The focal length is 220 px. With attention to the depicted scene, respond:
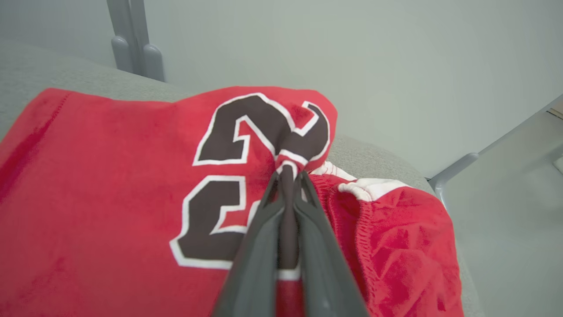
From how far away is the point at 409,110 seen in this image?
23.34 inches

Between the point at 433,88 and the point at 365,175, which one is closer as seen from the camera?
the point at 365,175

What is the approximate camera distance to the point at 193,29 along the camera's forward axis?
466mm

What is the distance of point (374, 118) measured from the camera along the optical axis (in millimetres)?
622

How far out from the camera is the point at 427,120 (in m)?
0.62

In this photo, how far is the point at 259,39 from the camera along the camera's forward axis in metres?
0.48

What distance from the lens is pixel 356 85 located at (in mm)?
546

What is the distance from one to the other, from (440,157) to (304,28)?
618 mm

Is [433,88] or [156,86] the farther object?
[433,88]

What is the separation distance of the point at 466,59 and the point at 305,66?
364mm

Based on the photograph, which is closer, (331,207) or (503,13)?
(331,207)

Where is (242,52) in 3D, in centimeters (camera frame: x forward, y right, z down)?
(49.9, -9.0, -24.3)

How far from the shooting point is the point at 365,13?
422 mm

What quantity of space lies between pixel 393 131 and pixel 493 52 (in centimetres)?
28.3

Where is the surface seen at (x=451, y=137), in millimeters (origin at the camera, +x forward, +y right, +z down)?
(659, 525, -62)

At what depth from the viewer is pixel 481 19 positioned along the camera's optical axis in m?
0.41

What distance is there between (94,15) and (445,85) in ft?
2.73
